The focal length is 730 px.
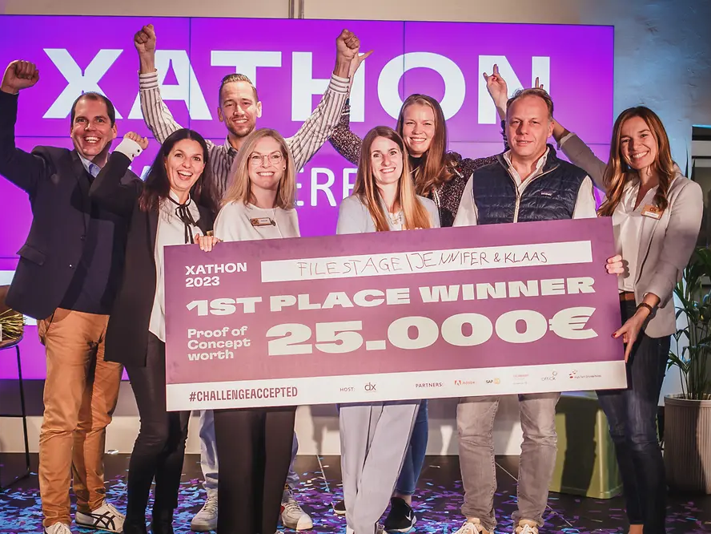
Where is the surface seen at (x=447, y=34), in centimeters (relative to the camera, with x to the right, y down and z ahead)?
(56, -142, 445)

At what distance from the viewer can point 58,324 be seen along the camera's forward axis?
9.80 feet

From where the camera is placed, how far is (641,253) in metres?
2.76

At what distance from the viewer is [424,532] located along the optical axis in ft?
10.4

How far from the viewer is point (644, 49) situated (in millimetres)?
4653

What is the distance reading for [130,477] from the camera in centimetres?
278

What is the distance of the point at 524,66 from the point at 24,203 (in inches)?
123

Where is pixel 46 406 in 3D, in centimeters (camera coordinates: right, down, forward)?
(-127, 57, 298)

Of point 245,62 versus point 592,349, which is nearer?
point 592,349

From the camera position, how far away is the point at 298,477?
13.1 feet

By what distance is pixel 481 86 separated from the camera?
14.6ft

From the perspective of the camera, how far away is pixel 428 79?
445 centimetres

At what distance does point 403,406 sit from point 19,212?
2.82 m

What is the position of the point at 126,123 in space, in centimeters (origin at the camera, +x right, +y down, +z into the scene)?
(-138, -86, 437)

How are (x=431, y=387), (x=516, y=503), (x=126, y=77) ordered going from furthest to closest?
1. (x=126, y=77)
2. (x=516, y=503)
3. (x=431, y=387)

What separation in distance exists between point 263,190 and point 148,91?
110 cm

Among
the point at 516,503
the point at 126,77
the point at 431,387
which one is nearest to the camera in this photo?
the point at 431,387

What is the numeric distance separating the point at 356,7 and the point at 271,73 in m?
0.71

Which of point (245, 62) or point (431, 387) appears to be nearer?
point (431, 387)

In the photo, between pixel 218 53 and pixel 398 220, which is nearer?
pixel 398 220

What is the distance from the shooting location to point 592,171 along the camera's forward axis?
10.3 ft

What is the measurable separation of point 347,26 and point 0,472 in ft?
10.7

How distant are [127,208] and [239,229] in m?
0.48
